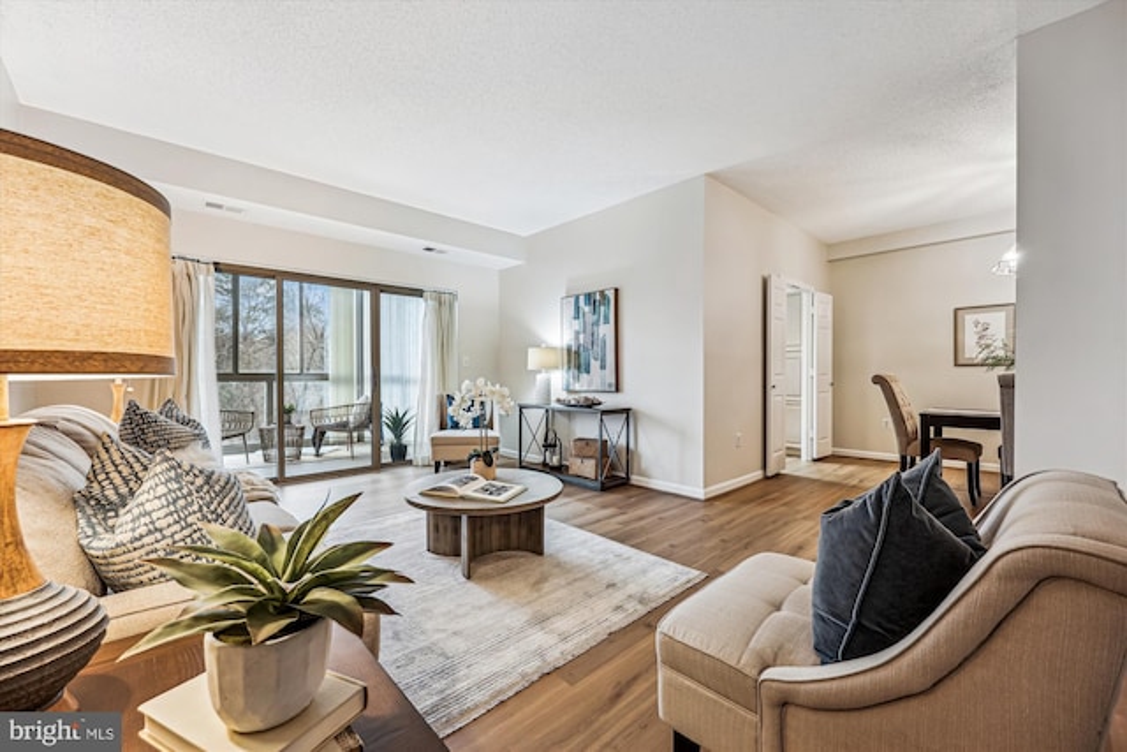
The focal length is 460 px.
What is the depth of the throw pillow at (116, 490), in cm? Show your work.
Edges: (125, 443), (83, 536)
True span ~ 25.0 cm
Span in the image = sqrt((125 - 83)**2 + (536 - 443)**2) = 102 px
Depth = focal length * true span / span in the image = 460 * 25.0 / 102 = 112.7 cm
